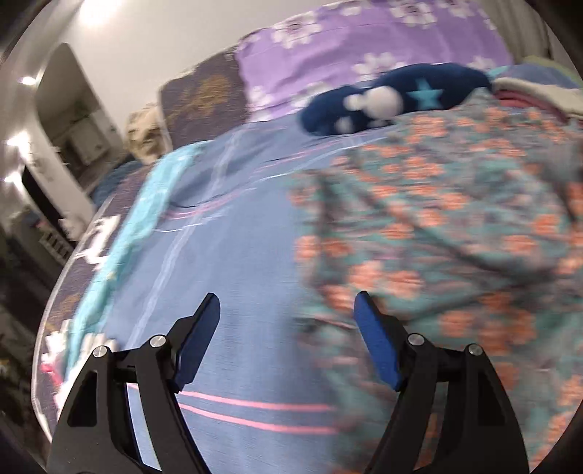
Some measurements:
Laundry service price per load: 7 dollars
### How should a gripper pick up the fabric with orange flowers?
Pinch a fold gently and lift slowly.

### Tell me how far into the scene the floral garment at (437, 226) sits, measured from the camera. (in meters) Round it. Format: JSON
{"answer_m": 0.13}

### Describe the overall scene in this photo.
Several fabrics are spread out and piled up, including a dark one with an orange floral pattern and a plain blue-grey one with pink stripes. A purple cloth with pale flowers and a navy piece with a star lie further back. Two black gripper jaws reach in from the bottom of the view.

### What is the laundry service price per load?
The laundry service costs 7 dollars per load.

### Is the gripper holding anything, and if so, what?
The gripper does not appear to be holding anything; its black jaws are open in front of the fabrics.

